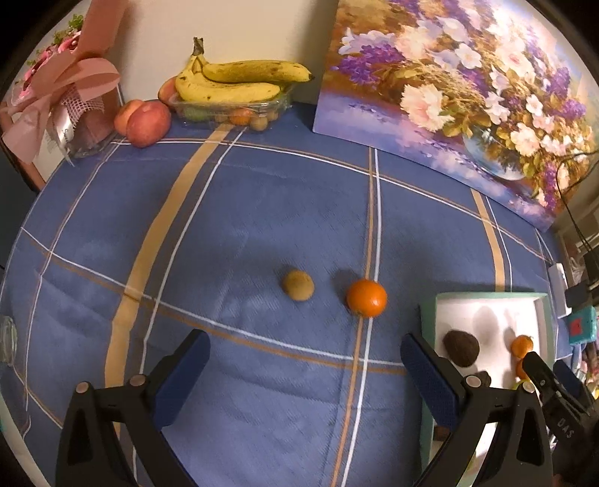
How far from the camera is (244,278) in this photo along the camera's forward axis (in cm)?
20.5

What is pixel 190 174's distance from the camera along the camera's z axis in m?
0.247

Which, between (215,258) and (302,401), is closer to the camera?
(302,401)

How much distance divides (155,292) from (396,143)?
0.369m

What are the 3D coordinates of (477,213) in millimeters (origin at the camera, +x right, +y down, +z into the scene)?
(280, -80, 285)

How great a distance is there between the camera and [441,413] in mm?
61

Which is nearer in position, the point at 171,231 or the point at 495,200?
the point at 171,231

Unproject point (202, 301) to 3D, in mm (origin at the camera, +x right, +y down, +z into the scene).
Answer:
(-91, 34, 192)

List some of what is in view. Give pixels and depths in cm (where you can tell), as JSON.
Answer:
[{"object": "small brown fruit", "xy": [298, 285], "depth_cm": 19.1}, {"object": "pink-ribboned gift", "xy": [56, 109]}, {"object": "clear container", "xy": [215, 115]}]

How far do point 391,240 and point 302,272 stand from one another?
11.2 centimetres

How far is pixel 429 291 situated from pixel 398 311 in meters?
0.048

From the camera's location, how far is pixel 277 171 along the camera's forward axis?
10.32 inches

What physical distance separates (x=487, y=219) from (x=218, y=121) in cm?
46.4

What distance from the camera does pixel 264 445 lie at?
0.484ft

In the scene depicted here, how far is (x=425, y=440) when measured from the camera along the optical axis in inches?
5.62

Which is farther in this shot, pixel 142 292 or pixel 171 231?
pixel 171 231

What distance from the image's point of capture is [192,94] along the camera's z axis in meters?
0.237

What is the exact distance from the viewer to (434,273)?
0.231 m
